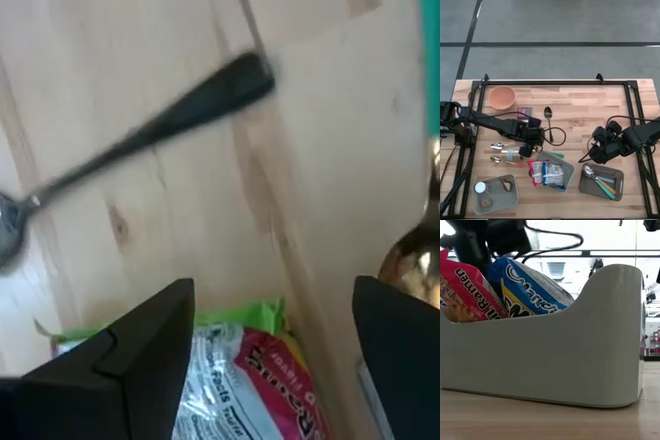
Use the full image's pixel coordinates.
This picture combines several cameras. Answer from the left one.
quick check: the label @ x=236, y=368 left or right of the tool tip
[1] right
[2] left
2
